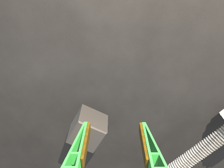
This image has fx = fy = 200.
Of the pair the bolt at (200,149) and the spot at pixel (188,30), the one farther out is the bolt at (200,149).
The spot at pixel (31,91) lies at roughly 7.9 in from the camera.
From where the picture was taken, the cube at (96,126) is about 7.4 in away.
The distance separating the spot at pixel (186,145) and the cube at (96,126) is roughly 4.7 in.
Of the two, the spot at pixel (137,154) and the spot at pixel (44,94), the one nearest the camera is the spot at pixel (44,94).
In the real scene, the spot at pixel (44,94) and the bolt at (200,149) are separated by 6.8 in, point to point.
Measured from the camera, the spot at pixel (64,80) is 7.7 in away.
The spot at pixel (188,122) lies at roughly 8.6 in from the camera.
